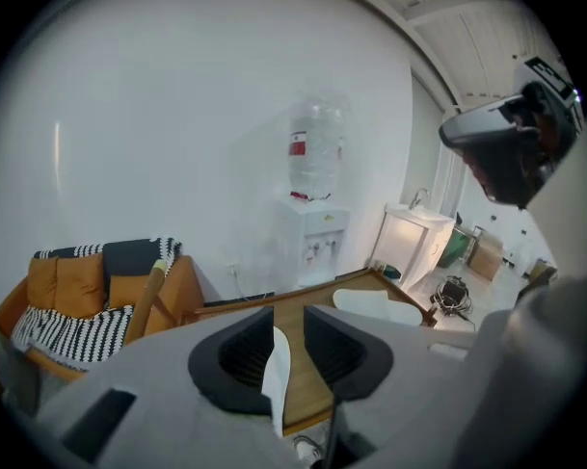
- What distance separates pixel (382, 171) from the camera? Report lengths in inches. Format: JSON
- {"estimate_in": 41.6}
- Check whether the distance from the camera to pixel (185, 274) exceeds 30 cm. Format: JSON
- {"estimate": true}
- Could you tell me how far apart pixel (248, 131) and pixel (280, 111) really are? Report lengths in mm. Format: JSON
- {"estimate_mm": 205}
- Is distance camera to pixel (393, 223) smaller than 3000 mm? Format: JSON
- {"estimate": true}
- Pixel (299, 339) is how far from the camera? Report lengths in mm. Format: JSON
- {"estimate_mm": 288}
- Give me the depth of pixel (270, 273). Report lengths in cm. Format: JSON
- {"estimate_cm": 101.8}
